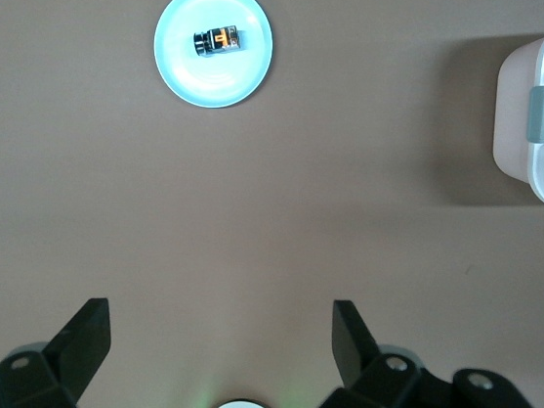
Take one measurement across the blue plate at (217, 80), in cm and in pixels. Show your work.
Physical size ≈ 18.4 cm
Edge pixels: (154, 45), (272, 45)
Size in pixels = 272 - 154 = 118 px
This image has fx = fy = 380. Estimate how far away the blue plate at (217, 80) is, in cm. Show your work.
Depth = focal length × physical size / size in pixels = 380 × 18.4 / 118 = 59.3 cm
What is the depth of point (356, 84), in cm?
59.0
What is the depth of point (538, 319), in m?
0.625
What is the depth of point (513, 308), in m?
0.626
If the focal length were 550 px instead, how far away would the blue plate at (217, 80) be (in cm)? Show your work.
Depth = focal length × physical size / size in pixels = 550 × 18.4 / 118 = 85.8 cm
